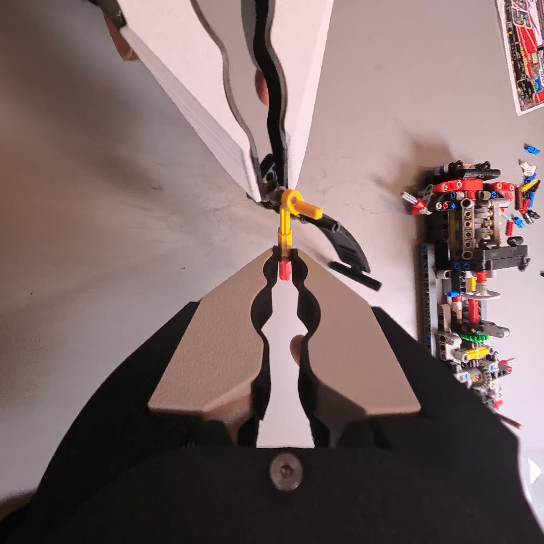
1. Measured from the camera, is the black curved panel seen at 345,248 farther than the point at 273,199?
Yep.
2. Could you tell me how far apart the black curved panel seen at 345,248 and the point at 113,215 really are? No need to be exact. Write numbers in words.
Fourteen centimetres.
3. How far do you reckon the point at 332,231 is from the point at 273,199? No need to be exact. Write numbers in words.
Three centimetres.
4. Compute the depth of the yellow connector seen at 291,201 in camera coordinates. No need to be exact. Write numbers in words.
Twelve centimetres.
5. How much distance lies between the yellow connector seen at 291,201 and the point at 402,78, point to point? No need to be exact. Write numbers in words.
Twenty centimetres.
